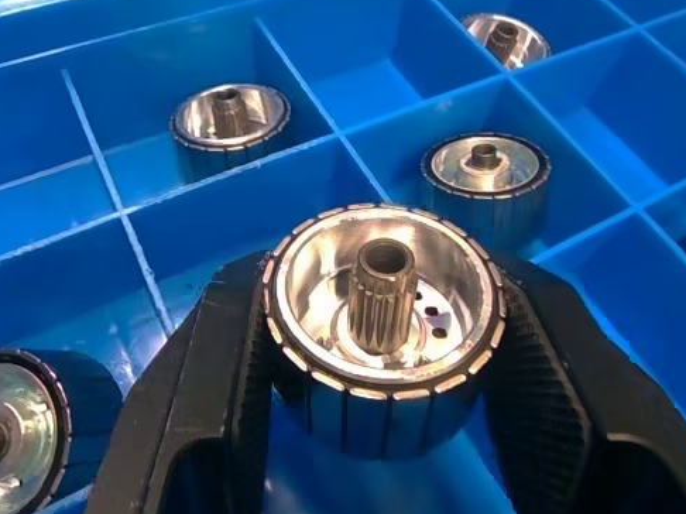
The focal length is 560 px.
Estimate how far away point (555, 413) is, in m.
0.065
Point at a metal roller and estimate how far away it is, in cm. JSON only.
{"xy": [387, 338], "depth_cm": 7.7}
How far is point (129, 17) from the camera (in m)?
0.142
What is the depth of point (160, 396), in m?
0.063
